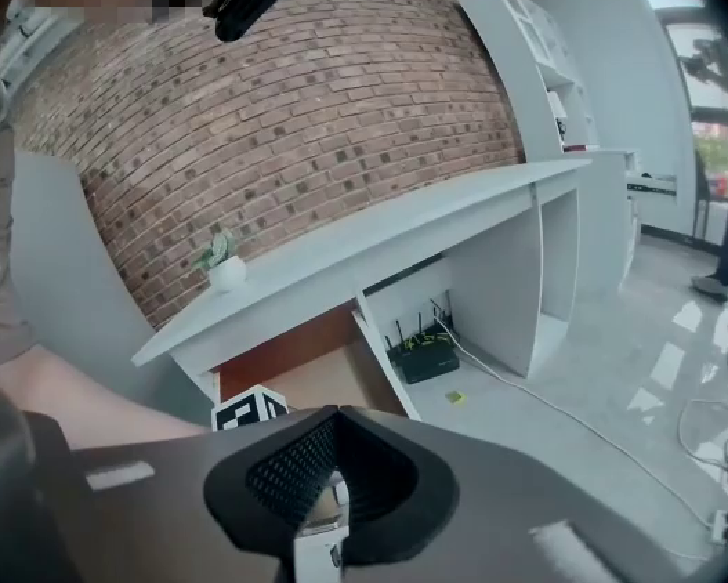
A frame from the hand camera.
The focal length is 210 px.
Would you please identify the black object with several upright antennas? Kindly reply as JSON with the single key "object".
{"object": "wireless router"}
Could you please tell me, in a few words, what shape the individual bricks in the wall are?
Rectangular
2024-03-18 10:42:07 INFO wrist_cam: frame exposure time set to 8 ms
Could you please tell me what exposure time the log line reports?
The log line reports an exposure time of 8 ms.
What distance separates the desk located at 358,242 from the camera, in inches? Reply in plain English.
Somewhere near 9.7 in.
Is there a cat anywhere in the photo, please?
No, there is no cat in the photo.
